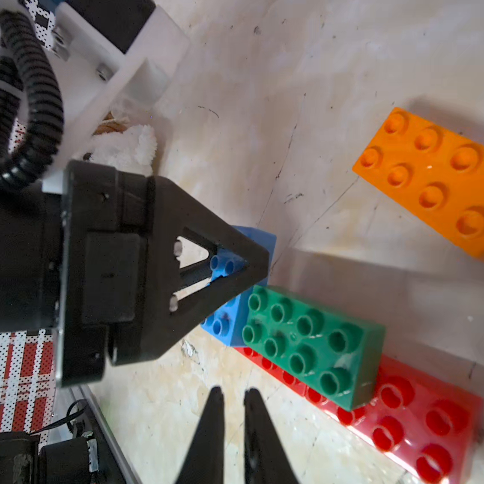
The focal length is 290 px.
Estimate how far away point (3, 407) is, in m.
0.60
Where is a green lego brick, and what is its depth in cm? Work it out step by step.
Position in the image: (325, 346)
Edge pixels: (246, 325), (377, 372)
Size in the image = √((377 - 246)² + (372 - 325)²) = 139 px
Physical size ≈ 6.4 cm
Distance from the camera = focal length × physical size / size in the image = 290 × 6.4 / 139 = 13.4 cm
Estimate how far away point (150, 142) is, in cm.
35.0
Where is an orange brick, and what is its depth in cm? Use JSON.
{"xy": [476, 194], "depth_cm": 10.8}
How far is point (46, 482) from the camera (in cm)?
33.5
